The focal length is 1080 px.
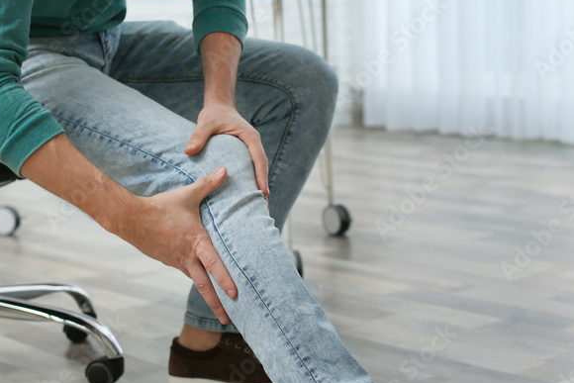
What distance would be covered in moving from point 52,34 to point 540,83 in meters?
3.05

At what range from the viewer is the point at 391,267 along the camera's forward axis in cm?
252

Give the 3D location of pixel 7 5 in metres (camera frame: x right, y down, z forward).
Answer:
(-0.35, -0.23, 1.36)

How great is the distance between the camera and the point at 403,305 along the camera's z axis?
2.21 m

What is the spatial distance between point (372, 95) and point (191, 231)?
3.76 metres

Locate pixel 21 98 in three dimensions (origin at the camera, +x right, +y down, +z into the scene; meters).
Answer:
(-0.32, -0.11, 1.34)

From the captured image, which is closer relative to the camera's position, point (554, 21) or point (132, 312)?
point (132, 312)

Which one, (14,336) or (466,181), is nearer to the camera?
(14,336)

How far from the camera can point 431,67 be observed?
4.78 metres

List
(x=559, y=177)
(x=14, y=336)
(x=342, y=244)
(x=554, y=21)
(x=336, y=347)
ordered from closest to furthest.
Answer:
(x=336, y=347) < (x=14, y=336) < (x=342, y=244) < (x=559, y=177) < (x=554, y=21)

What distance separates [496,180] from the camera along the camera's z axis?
3.58m

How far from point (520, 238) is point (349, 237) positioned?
45 cm

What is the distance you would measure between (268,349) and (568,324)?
97 cm

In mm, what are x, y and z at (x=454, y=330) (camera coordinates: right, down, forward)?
(316, 261, 2030)

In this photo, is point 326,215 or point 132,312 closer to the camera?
point 132,312

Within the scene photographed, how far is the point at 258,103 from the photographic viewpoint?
5.63 feet

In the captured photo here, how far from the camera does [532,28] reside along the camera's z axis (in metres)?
4.34

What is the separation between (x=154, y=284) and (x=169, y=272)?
0.12 meters

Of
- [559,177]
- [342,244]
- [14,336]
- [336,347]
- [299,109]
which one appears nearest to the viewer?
[336,347]

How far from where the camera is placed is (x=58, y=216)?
3272 mm

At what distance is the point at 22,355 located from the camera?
198cm

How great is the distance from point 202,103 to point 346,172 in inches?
87.1

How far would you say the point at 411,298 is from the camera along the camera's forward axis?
7.42 feet
